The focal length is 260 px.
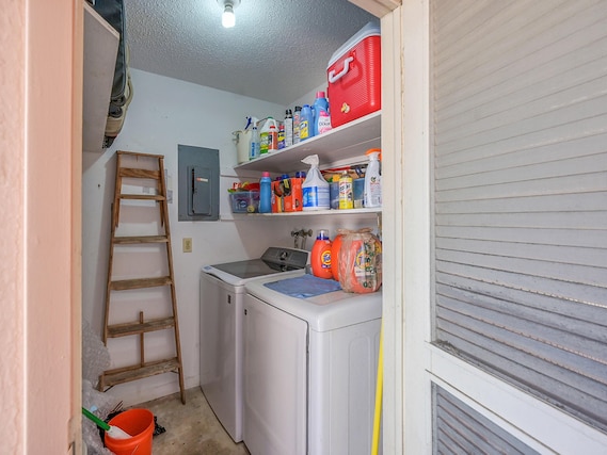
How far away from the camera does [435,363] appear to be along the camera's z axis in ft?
2.55

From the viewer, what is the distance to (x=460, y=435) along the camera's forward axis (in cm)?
72

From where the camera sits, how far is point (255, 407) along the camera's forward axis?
153 cm

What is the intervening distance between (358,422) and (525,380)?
0.90 metres

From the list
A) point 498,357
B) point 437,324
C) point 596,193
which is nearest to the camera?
point 596,193

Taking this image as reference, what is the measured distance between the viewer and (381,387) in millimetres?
1097

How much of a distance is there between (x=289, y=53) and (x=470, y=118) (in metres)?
1.56

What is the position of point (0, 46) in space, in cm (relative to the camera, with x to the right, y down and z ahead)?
(-38, -23, 33)

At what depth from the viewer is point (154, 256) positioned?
2.15 metres

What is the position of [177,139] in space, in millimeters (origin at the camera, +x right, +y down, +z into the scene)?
(-1064, -748, 2227)

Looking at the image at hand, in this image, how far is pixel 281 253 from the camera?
2.32 meters

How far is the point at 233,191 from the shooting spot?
2363 mm

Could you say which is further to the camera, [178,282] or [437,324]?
[178,282]

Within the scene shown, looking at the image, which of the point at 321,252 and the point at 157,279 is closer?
the point at 321,252

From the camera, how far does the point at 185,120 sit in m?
2.25

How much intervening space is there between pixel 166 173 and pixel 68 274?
2.03 meters

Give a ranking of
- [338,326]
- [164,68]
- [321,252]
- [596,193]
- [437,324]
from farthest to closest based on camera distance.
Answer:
[164,68], [321,252], [338,326], [437,324], [596,193]

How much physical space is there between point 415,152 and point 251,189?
169 cm

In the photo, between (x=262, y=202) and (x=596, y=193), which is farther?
(x=262, y=202)

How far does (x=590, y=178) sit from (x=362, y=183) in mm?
1018

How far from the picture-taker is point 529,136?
565 mm

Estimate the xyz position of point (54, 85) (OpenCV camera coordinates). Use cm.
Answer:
(-35, -20, 37)

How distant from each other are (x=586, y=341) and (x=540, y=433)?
0.73ft
